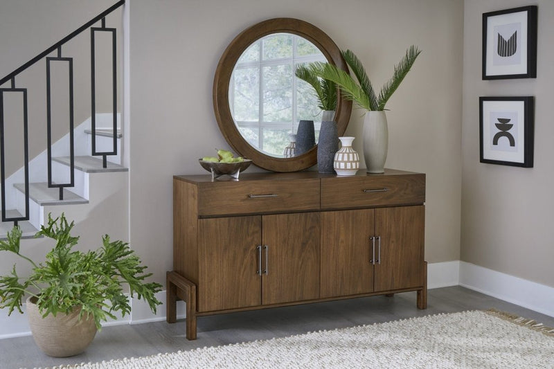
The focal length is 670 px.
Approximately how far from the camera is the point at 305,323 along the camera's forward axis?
12.7 ft

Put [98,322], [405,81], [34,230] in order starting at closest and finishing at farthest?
[98,322]
[34,230]
[405,81]

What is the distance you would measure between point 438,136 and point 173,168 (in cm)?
190

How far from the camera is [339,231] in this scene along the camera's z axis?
3838 mm

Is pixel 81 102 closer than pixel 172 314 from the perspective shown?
No

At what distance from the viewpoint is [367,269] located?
3939 millimetres

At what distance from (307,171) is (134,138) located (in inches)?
43.5

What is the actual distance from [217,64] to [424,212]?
1521 millimetres

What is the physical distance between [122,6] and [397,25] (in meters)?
1.81

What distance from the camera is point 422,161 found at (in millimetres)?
4648

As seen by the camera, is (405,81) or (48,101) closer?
(48,101)

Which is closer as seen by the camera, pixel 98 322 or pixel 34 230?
pixel 98 322

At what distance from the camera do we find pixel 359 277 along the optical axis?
392 cm

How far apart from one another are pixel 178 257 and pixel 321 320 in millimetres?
909

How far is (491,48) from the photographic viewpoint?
4.41 metres

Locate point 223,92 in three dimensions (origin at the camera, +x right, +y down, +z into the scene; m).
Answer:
(-0.31, -0.54, 3.92)

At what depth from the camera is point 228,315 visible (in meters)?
4.02

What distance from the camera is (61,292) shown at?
3154 mm

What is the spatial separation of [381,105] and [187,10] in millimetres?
1288

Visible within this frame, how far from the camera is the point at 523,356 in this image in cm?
330

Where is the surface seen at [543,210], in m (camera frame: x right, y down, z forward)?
(1.64, 0.16, 4.15)

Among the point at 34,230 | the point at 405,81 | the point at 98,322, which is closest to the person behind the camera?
the point at 98,322

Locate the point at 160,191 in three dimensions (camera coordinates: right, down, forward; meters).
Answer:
(-0.67, 0.04, 3.88)
